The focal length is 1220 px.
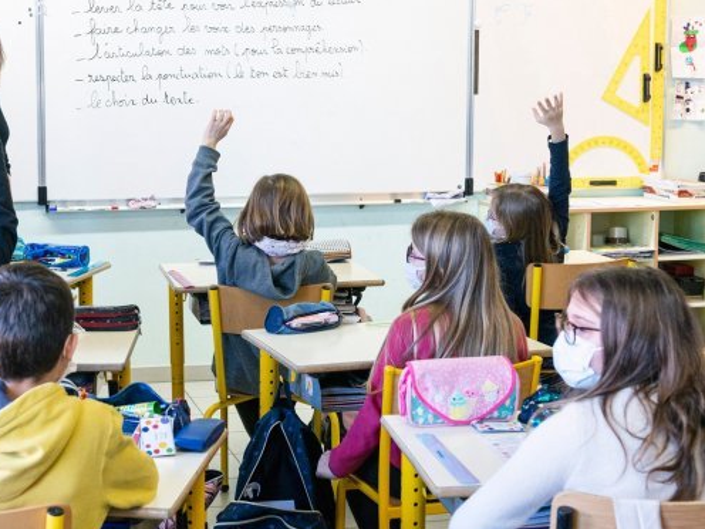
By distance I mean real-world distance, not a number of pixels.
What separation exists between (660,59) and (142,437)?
4.46 metres

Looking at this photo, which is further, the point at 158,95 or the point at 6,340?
the point at 158,95

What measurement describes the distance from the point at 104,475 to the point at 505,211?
229 cm

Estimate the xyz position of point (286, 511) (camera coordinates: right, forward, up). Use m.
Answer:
(-0.16, 2.94, -0.60)

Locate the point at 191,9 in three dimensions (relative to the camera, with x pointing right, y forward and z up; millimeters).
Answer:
(-732, 5468, 1160)

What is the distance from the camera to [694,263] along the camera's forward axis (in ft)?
20.3

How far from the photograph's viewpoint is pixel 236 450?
180 inches

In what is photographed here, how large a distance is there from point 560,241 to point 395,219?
158cm

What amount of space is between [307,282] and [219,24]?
2.04 m

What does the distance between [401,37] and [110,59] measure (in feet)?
4.51

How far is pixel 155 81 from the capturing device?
215 inches

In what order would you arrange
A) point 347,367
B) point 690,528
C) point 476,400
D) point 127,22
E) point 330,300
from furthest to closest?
point 127,22 > point 330,300 > point 347,367 > point 476,400 > point 690,528

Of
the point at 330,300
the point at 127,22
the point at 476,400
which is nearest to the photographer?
the point at 476,400

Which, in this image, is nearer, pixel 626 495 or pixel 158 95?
pixel 626 495

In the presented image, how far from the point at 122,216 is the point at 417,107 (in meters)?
1.49

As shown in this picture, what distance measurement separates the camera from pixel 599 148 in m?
6.12

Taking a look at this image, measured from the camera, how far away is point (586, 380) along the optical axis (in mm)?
2246

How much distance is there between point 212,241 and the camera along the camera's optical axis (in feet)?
12.8

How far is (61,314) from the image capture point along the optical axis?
2.10 metres

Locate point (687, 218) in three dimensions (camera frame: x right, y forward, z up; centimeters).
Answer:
(168, 625, 23)

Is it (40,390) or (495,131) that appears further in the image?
(495,131)

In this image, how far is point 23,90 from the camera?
5.32 m

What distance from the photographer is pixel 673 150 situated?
625 cm
